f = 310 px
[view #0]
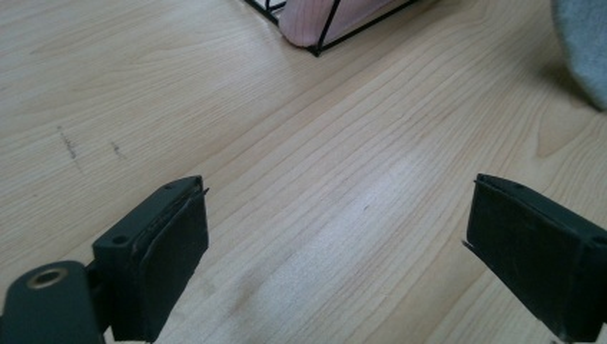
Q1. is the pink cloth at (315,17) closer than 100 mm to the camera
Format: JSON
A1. {"answer": false}

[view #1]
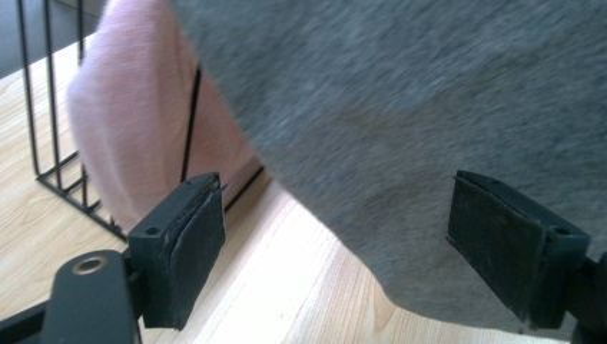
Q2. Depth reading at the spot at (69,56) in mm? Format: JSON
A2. {"answer_mm": 385}

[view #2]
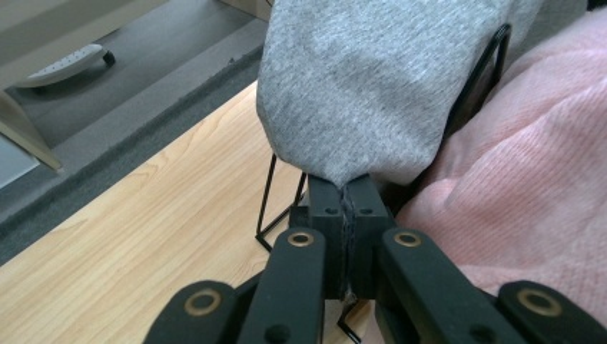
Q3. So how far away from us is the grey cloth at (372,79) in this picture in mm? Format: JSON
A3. {"answer_mm": 96}

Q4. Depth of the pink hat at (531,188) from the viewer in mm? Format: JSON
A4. {"answer_mm": 94}

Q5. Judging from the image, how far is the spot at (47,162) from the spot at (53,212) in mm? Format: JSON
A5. {"answer_mm": 196}

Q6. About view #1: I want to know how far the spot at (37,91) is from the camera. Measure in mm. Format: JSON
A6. {"answer_mm": 344}

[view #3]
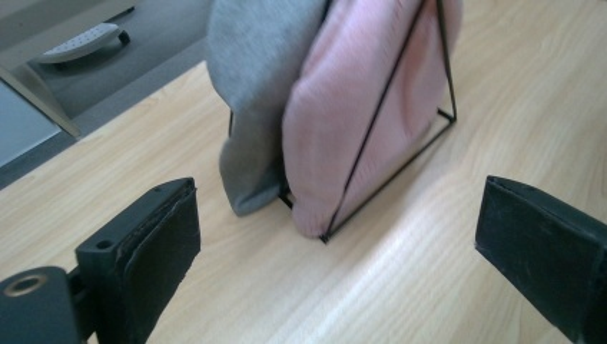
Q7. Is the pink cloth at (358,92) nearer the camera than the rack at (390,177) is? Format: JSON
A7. {"answer": true}

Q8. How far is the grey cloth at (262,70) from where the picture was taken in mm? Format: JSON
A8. {"answer_mm": 191}

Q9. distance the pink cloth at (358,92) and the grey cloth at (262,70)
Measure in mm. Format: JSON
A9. {"answer_mm": 60}

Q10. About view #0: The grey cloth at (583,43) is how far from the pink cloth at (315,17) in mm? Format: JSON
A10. {"answer_mm": 164}

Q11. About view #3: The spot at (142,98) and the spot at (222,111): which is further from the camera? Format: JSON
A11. {"answer": "spot at (142,98)"}

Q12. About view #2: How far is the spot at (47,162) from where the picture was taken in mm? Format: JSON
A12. {"answer_mm": 1108}

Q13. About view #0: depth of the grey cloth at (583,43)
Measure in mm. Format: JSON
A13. {"answer_mm": 186}

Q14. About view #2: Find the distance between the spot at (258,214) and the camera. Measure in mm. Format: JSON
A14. {"answer_mm": 282}

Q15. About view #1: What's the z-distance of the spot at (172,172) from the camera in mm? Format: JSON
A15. {"answer_mm": 177}

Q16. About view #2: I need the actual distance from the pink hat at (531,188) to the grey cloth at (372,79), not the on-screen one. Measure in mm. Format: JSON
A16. {"answer_mm": 59}

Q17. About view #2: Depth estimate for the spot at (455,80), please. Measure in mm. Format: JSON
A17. {"answer_mm": 97}

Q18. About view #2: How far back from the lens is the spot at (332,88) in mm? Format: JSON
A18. {"answer_mm": 95}

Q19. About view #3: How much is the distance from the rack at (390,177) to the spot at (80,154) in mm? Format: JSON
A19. {"answer_mm": 364}

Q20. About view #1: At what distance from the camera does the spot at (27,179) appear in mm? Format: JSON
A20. {"answer_mm": 274}

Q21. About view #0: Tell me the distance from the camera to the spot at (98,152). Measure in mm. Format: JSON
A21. {"answer_mm": 178}

